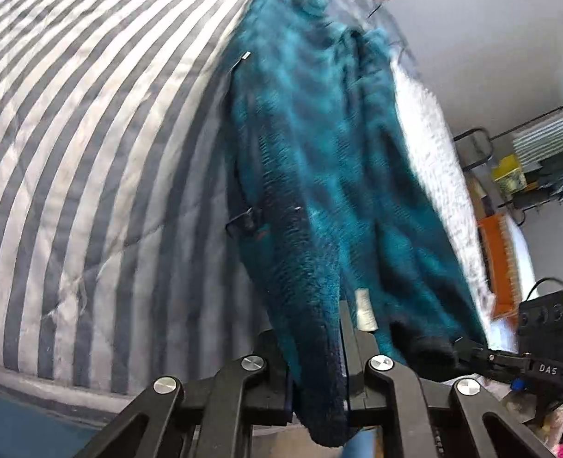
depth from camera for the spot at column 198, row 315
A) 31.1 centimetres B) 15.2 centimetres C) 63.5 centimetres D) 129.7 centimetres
B
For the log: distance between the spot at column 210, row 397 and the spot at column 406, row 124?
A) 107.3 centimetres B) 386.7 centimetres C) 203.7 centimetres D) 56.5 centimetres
D
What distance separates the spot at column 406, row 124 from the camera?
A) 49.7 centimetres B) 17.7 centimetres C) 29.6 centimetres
A
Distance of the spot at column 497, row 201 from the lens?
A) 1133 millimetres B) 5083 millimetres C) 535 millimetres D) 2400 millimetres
D
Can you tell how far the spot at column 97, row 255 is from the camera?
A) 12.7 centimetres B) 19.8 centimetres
A
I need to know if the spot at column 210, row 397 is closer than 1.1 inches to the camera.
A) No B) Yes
A
